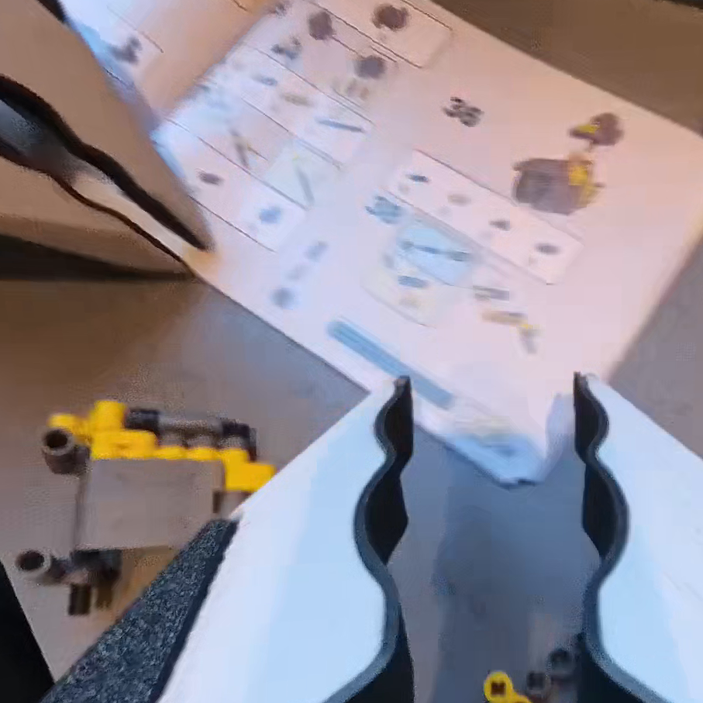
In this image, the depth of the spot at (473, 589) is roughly 161mm.
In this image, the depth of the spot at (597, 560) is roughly 153mm.
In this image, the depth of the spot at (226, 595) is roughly 81mm.
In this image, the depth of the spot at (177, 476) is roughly 183mm.
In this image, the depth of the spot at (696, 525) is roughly 80mm.
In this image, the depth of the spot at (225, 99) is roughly 243mm.
